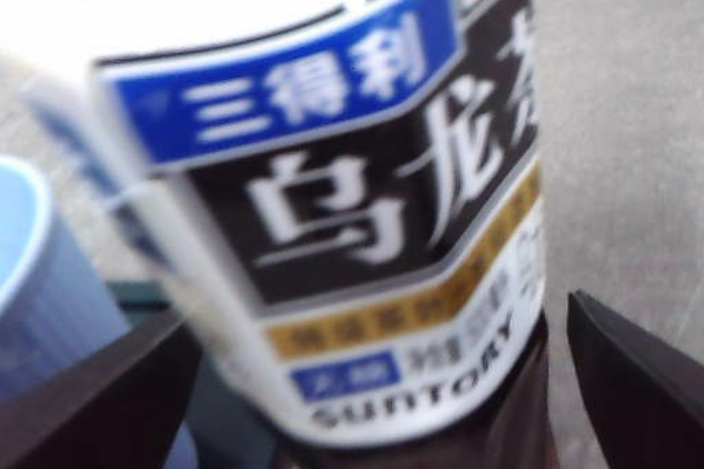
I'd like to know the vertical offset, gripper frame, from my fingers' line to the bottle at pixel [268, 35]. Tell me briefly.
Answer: Estimate: 6.4cm up.
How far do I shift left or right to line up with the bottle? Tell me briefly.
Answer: I'd say 1.1cm to the left.
